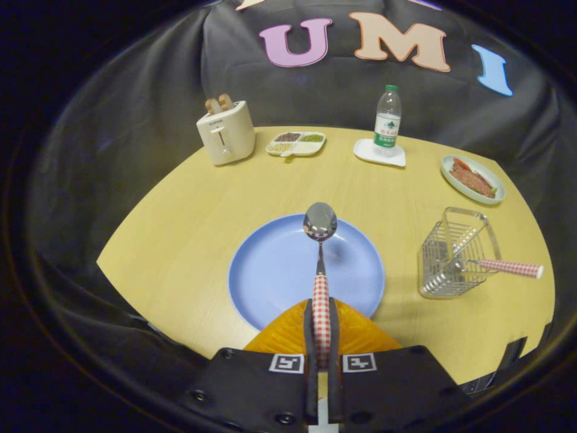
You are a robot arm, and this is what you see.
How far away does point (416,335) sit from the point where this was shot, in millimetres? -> 164
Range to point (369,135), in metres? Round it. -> 0.59
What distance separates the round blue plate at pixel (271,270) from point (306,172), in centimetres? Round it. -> 28
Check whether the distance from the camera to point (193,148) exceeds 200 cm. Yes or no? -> no
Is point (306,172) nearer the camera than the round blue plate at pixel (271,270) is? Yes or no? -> no
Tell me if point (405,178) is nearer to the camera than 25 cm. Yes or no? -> no
